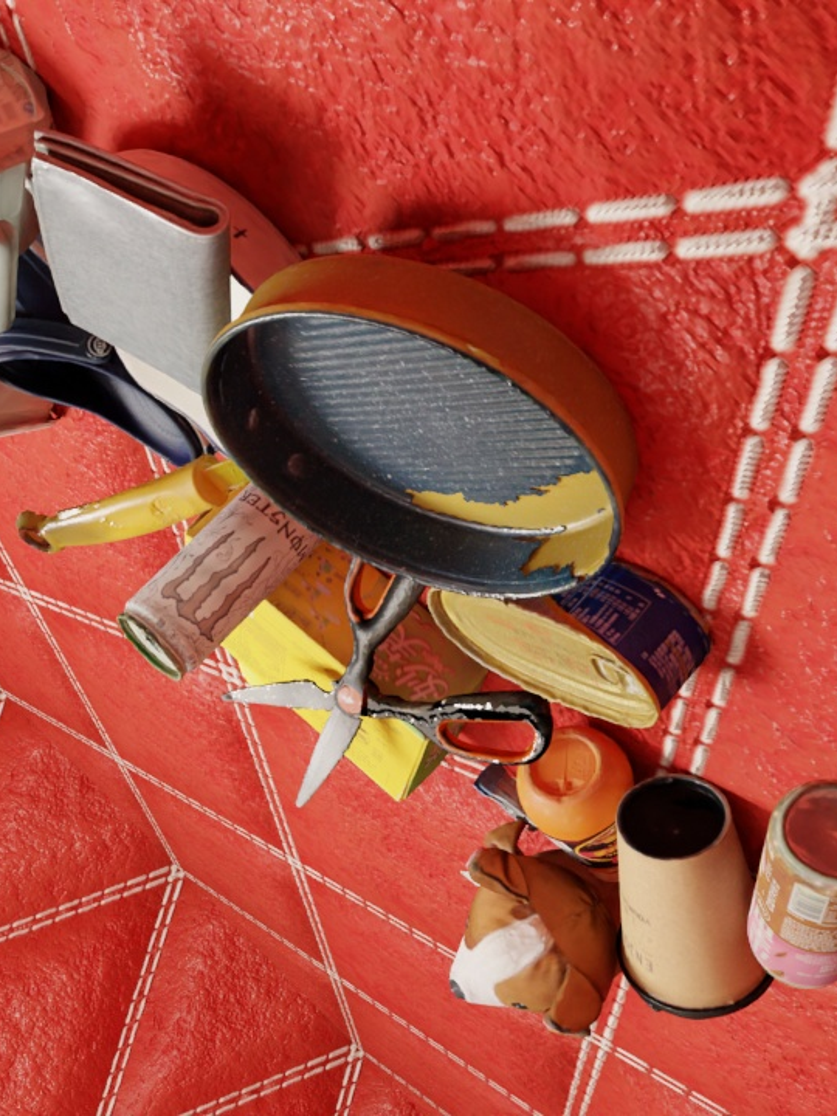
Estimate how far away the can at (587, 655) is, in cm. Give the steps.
Edge pixels: (431, 592), (670, 703)
Physical span parallel to the image plane ≈ 13.1 cm
Apparent span = sqrt((670 - 431)^2 + (703 - 592)^2) = 264 px
Focal length ≈ 1420 px
Depth = focal length * physical span / apparent span = 1420 * 13.1 / 264 = 70.5 cm
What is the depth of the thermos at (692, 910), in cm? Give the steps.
Edge pixels: (661, 774), (703, 1018)
Physical span parallel to the image plane ≈ 14.1 cm
Apparent span = sqrt((703 - 661)^2 + (1018 - 774)^2) = 248 px
Depth = focal length * physical span / apparent span = 1420 * 14.1 / 248 = 80.7 cm
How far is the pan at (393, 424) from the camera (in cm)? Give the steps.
Edge pixels: (216, 338), (620, 538)
Physical span parallel to the image plane ≈ 21.6 cm
Apparent span = sqrt((620 - 216)^2 + (538 - 338)^2) = 451 px
Depth = focal length * physical span / apparent span = 1420 * 21.6 / 451 = 68.0 cm
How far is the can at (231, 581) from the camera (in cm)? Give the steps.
Edge pixels: (283, 511), (141, 654)
Physical span parallel to the image plane ≈ 12.3 cm
Apparent span = sqrt((283 - 141)^2 + (654 - 511)^2) = 202 px
Depth = focal length * physical span / apparent span = 1420 * 12.3 / 202 = 86.5 cm
